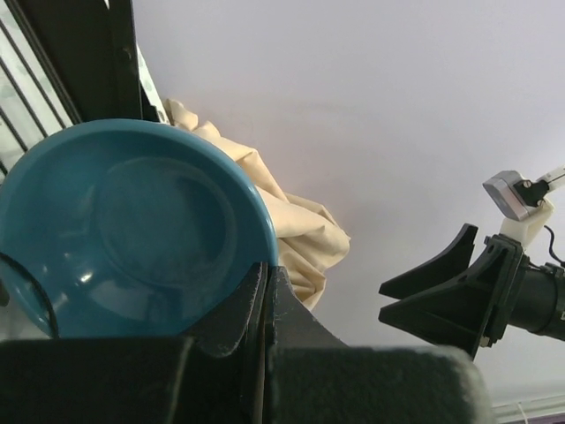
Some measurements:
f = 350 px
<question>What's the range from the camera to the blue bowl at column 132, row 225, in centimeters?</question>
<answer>Around 16.3 centimeters</answer>
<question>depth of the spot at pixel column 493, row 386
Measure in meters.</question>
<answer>Around 0.665 meters</answer>
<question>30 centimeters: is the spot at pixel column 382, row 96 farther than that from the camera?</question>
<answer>Yes</answer>
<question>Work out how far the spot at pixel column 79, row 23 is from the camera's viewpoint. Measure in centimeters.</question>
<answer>Around 18.1 centimeters</answer>
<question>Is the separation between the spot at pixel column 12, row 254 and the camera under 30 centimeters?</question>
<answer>Yes</answer>
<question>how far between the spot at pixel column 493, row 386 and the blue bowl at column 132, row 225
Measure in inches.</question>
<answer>Around 30.2 inches</answer>
